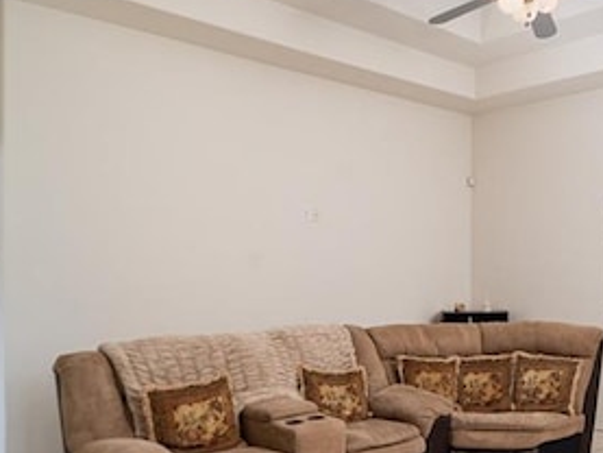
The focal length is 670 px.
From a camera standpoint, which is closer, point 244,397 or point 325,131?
point 244,397

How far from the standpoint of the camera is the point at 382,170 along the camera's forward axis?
19.4 feet

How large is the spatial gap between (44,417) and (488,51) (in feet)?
13.8

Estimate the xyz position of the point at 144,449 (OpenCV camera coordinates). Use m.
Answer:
(-0.69, 1.04, 3.29)

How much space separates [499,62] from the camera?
5.78m

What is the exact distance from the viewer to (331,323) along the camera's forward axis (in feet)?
17.7

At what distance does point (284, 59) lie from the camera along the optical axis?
17.1 ft

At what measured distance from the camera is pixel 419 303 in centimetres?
609

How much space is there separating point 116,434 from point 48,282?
117cm

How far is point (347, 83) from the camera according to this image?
18.7ft

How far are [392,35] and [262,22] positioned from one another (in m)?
1.10

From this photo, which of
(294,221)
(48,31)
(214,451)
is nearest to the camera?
(214,451)

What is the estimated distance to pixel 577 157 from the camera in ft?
18.1

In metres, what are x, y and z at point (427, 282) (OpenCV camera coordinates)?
(1.20, 0.52, 6.17)

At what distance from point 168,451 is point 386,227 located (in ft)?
9.95

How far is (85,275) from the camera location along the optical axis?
454 centimetres

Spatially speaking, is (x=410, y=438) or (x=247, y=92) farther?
(x=247, y=92)

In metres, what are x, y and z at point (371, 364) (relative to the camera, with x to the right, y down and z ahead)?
(0.51, 1.00, 4.78)

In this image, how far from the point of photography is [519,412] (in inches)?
171

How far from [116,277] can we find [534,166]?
3631mm

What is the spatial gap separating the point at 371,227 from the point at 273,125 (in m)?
1.22

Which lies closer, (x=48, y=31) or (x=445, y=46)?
(x=48, y=31)

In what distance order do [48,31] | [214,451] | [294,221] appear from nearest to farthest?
1. [214,451]
2. [48,31]
3. [294,221]
